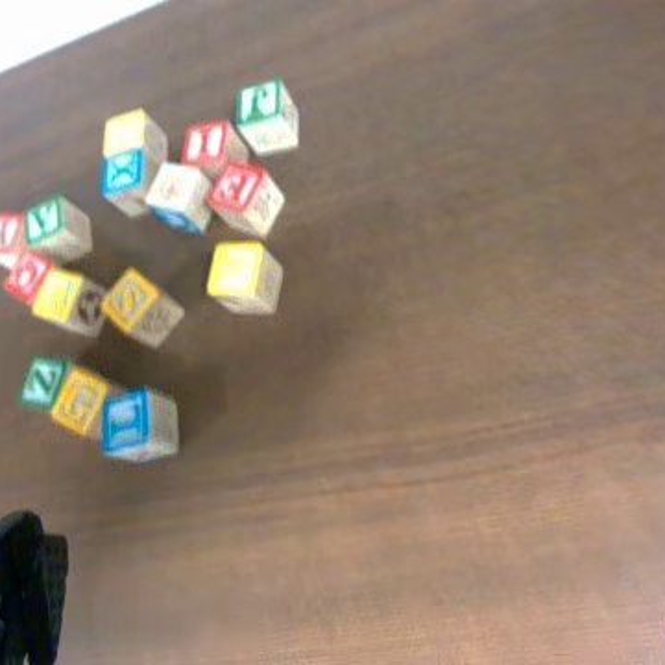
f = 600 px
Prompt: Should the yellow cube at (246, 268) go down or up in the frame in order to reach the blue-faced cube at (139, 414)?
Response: down

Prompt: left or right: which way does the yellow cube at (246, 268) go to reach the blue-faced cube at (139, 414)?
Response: left

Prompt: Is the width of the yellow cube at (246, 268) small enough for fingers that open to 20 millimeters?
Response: No

